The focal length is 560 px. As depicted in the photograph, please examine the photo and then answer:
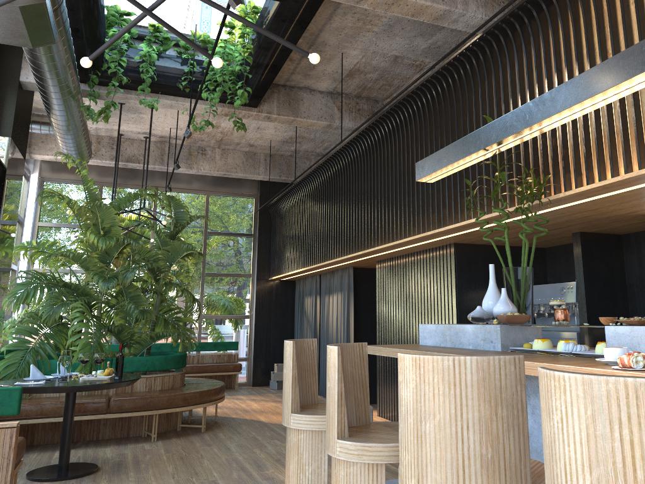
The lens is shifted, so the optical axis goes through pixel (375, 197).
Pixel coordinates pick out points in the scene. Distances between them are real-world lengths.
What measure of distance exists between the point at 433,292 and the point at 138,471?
10.8ft

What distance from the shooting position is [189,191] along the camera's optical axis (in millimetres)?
11083

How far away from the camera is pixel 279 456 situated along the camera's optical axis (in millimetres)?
5194

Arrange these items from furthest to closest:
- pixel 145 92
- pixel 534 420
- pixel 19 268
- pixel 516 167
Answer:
pixel 19 268, pixel 145 92, pixel 516 167, pixel 534 420

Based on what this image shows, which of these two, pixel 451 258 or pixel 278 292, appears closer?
pixel 451 258

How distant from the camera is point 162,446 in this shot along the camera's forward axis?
5.65 meters

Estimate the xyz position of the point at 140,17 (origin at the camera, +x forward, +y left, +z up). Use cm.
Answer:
(289, 122, 93)

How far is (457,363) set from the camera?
1.83 m

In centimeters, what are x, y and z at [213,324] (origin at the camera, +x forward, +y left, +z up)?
(1082, 314, -247)

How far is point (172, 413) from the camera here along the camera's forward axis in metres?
6.51

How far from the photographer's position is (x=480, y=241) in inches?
229

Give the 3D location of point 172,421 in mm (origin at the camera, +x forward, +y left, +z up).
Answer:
(6507, 2357, -2613)

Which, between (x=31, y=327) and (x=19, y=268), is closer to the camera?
(x=31, y=327)

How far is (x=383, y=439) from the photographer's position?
8.16 feet

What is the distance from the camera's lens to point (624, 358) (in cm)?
206

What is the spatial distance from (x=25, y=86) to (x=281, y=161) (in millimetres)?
5053

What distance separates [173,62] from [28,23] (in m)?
2.87

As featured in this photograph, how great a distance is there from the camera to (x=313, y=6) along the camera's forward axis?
5129 millimetres

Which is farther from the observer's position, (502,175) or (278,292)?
(278,292)

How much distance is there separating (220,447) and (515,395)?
4.67 meters

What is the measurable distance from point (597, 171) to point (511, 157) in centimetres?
88

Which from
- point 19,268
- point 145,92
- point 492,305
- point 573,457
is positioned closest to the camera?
point 573,457

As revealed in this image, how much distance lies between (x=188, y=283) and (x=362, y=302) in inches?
159
